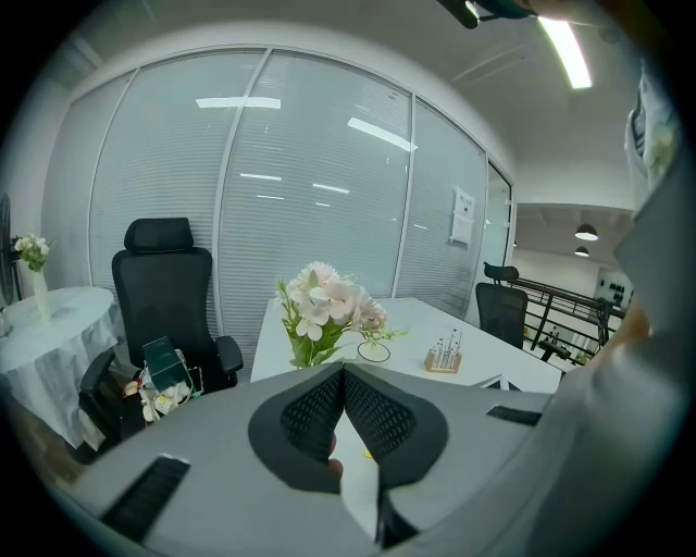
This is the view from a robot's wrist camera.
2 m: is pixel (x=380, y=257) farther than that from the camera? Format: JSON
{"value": false}

